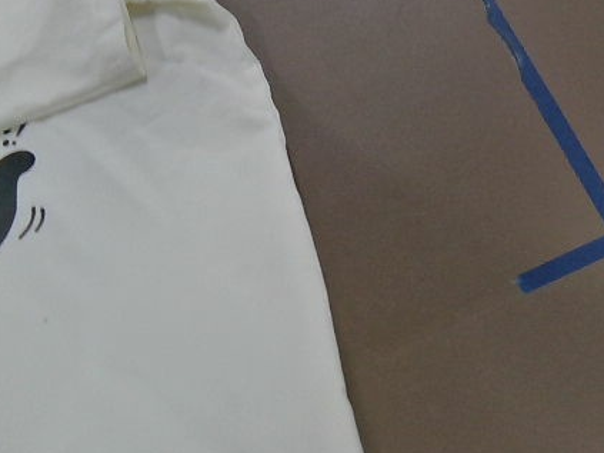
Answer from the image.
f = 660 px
Prompt: Give the depth of point (273, 95) relative to the camera. (in mm) Roughly is fine. Spell it out.
Response: Three hundred eighty-eight millimetres

Prompt: What's the distance to point (59, 376) from the camera position in mm? Roughly is fine. Spell it out.
Response: Three hundred seventy-two millimetres

Prompt: How far is point (457, 89) located from point (59, 376) in mm? Roughly is fine. Spell it out.
Response: Two hundred seventy-four millimetres

